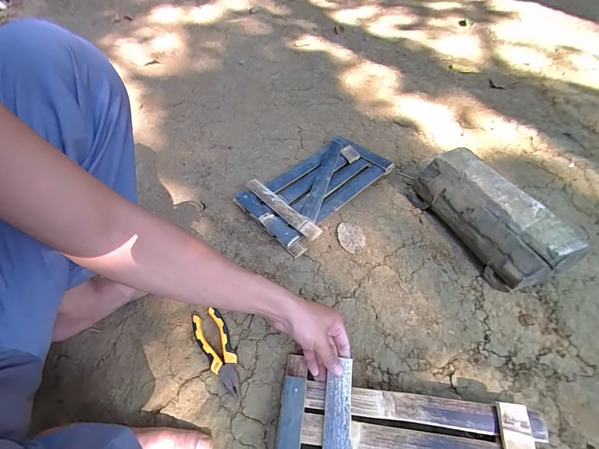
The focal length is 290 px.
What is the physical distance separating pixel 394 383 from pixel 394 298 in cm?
14.3

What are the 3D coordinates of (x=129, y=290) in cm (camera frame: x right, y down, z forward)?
(-31.5, 12.2, 54.1)

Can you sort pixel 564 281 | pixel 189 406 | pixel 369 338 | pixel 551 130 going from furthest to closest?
pixel 551 130
pixel 564 281
pixel 369 338
pixel 189 406

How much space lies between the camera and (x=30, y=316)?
35.6cm

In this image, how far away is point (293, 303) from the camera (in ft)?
1.321

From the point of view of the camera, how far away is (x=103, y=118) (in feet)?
1.183

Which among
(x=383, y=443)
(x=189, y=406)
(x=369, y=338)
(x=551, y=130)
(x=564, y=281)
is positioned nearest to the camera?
(x=383, y=443)

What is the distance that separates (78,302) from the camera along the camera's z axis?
0.481 metres

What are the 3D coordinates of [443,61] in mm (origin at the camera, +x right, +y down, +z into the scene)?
(548, -623, 1109)

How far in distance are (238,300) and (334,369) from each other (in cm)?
17.1

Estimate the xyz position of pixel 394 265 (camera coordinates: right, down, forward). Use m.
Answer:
(0.191, 0.083, 0.585)

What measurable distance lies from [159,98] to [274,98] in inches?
17.46

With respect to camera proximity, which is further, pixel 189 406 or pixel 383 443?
pixel 189 406

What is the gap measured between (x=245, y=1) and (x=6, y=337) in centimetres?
253.5

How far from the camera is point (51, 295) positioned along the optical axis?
0.378 meters

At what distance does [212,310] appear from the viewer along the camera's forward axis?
505 mm

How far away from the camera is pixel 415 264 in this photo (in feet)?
1.906

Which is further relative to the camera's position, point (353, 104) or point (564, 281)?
point (353, 104)

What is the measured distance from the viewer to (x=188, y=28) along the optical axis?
171.1 centimetres

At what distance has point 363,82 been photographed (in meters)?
1.077

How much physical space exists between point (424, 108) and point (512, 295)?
0.631m

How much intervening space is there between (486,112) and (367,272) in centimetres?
70.4

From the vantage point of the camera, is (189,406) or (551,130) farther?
(551,130)
